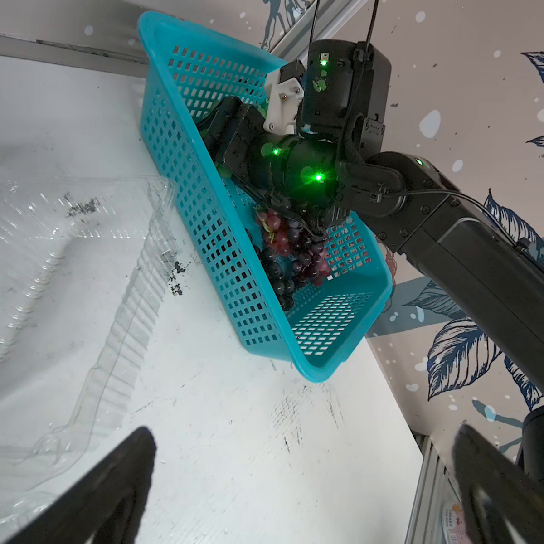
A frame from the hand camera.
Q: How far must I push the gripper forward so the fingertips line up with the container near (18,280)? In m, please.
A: 0.136
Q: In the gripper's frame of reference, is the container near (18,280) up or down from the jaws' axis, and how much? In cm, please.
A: down: 2.4
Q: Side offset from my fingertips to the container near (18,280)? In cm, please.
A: left: 21.1
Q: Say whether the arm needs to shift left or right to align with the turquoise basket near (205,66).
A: left
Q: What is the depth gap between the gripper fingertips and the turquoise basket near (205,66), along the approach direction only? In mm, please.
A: 341
